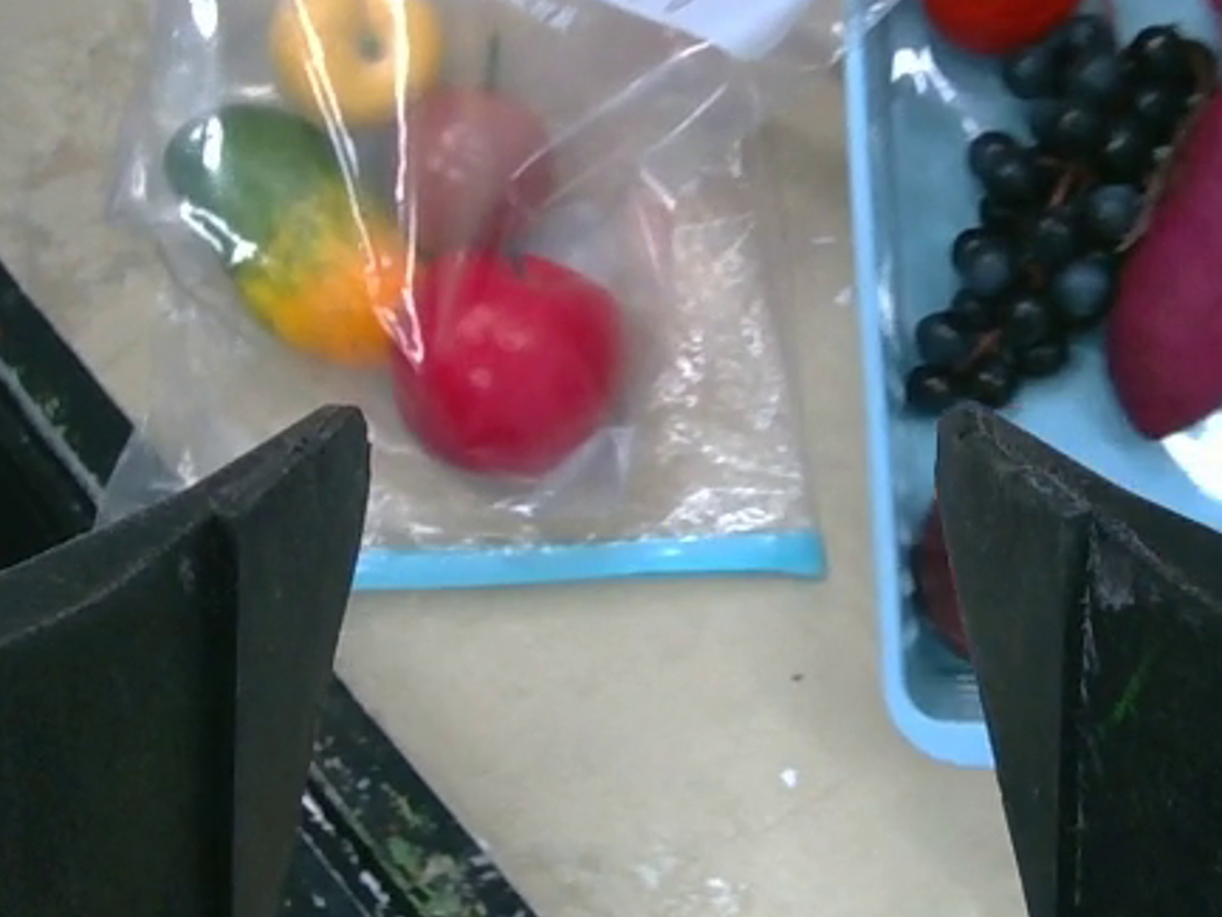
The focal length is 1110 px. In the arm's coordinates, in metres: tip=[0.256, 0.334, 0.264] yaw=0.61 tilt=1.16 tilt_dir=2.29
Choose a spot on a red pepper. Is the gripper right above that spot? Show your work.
Red pepper: at (506, 359)
Where the gripper would land: (829, 529)
Error right in the image ≈ -0.089 m
Error up in the image ≈ 0.049 m
Image right, in the arm's axes = (cos(yaw), sin(yaw)) = (cos(0.61), sin(0.61)) = (0.820, 0.573)
Image up, in the arm's axes = (-sin(yaw), cos(yaw)) = (-0.573, 0.820)
Move = error right × image right + error up × image up = -0.089 × (0.820, 0.573) + 0.049 × (-0.573, 0.820) = (-0.101, -0.011) m
New position = tip + move = (0.256, 0.334) + (-0.101, -0.011) = (0.155, 0.323) m
Length of the move = √((-0.101)² + (-0.011)²) = 0.102 m
Lined up (within 0.02 m)? 0.102 ≥ 0.02, so no
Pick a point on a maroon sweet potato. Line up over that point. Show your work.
Maroon sweet potato: at (1212, 244)
Where the gripper would land: (829, 529)
Error right in the image ≈ 0.119 m
Error up in the image ≈ 0.076 m
Image right, in the arm's axes = (cos(yaw), sin(yaw)) = (cos(0.61), sin(0.61)) = (0.820, 0.573)
Image up, in the arm's axes = (-sin(yaw), cos(yaw)) = (-0.573, 0.820)
Move = error right × image right + error up × image up = 0.119 × (0.820, 0.573) + 0.076 × (-0.573, 0.820) = (0.054, 0.131) m
New position = tip + move = (0.256, 0.334) + (0.054, 0.131) = (0.310, 0.465) m
Length of the move = √(0.054² + 0.131²) = 0.142 m
Lined up to begin with (within 0.02 m)? 0.142 ≥ 0.02, so no
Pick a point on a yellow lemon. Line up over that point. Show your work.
Yellow lemon: at (354, 38)
Where the gripper would land: (829, 529)
Error right in the image ≈ -0.152 m
Error up in the image ≈ 0.167 m
Image right, in the arm's axes = (cos(yaw), sin(yaw)) = (cos(0.61), sin(0.61)) = (0.820, 0.573)
Image up, in the arm's axes = (-sin(yaw), cos(yaw)) = (-0.573, 0.820)
Move = error right × image right + error up × image up = -0.152 × (0.820, 0.573) + 0.167 × (-0.573, 0.820) = (-0.220, 0.050) m
New position = tip + move = (0.256, 0.334) + (-0.220, 0.050) = (0.036, 0.384) m
Length of the move = √((-0.220)² + 0.050²) = 0.226 m
Lined up to begin with (within 0.02 m)? 0.226 ≥ 0.02, so no
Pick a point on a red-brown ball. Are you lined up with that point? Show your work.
Red-brown ball: at (478, 142)
Where the gripper would land: (829, 529)
Error right in the image ≈ -0.108 m
Error up in the image ≈ 0.128 m
Image right, in the arm's axes = (cos(yaw), sin(yaw)) = (cos(0.61), sin(0.61)) = (0.820, 0.573)
Image up, in the arm's axes = (-sin(yaw), cos(yaw)) = (-0.573, 0.820)
Move = error right × image right + error up × image up = -0.108 × (0.820, 0.573) + 0.128 × (-0.573, 0.820) = (-0.162, 0.043) m
New position = tip + move = (0.256, 0.334) + (-0.162, 0.043) = (0.094, 0.377) m
Length of the move = √((-0.162)² + 0.043²) = 0.168 m
Lined up (within 0.02 m)? 0.168 ≥ 0.02, so no
